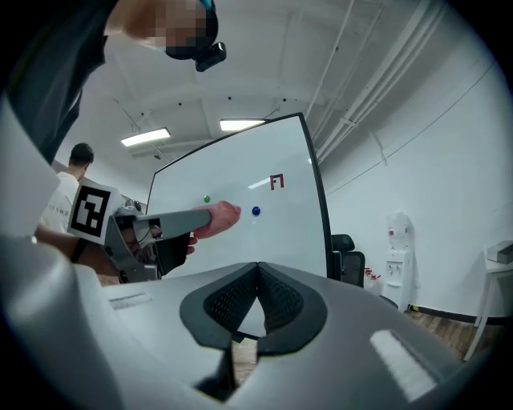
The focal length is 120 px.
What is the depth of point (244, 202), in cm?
45.2
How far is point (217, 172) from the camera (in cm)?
54.7
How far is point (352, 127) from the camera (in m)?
1.459
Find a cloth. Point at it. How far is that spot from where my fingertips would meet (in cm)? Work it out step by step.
Where the fingertips would meet: at (250, 259), depth ≈ 10.7 cm
Cloth: at (216, 219), depth ≈ 18.2 cm
Forward = object depth − fingertip depth = 18.2 − 10.7 = 7.5 cm
Right of the fingertips ≈ -5.7 cm
Down from the fingertips ≈ -2.8 cm
Straight-line distance = √(forward² + right² + down²) = √(7.5² + (-5.7)² + (-2.8)²) = 9.8 cm
